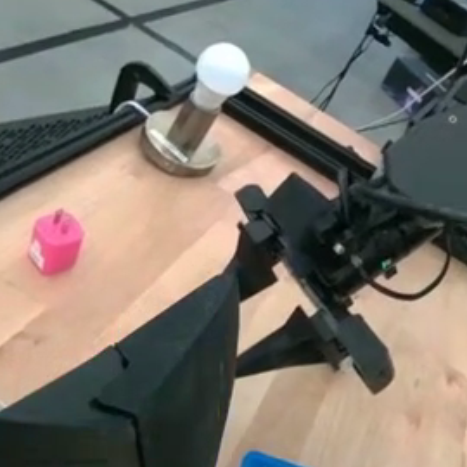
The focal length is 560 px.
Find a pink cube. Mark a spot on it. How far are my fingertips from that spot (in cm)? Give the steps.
Where the fingertips would meet: at (357, 292), depth: about 11.0 cm
Pink cube: at (56, 232), depth: about 46.3 cm
Forward = object depth - fingertip depth = 46.3 - 11.0 = 35.3 cm
Right of the fingertips: about -21.7 cm
Down from the fingertips: about 1.3 cm
Total distance = sqrt(forward^2 + right^2 + down^2) = sqrt(35.3^2 + (-21.7)^2 + 1.3^2) = 41.5 cm
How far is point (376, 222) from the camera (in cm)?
35.5
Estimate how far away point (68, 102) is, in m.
2.11
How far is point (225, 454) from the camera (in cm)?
42.1
